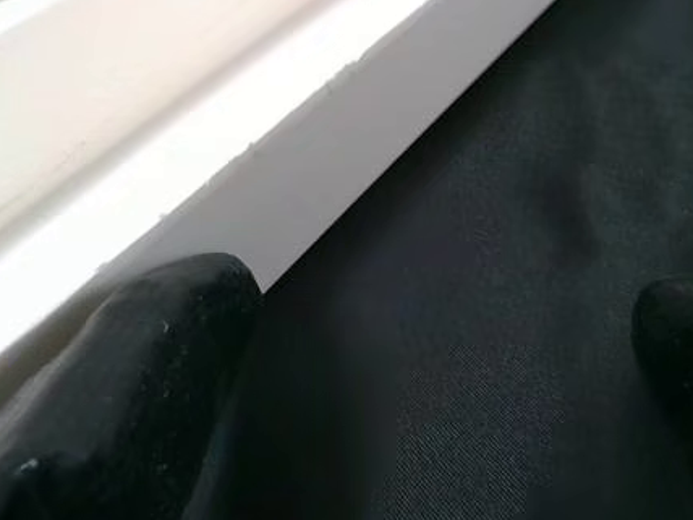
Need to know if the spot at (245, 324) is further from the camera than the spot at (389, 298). No
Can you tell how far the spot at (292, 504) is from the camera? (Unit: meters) About 0.100 m
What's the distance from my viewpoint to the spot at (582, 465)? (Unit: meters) About 0.100 m
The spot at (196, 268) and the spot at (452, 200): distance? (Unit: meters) About 0.068 m
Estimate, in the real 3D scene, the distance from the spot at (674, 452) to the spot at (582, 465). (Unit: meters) About 0.014 m
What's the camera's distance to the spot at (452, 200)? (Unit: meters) About 0.138 m
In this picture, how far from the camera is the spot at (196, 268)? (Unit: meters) About 0.086 m
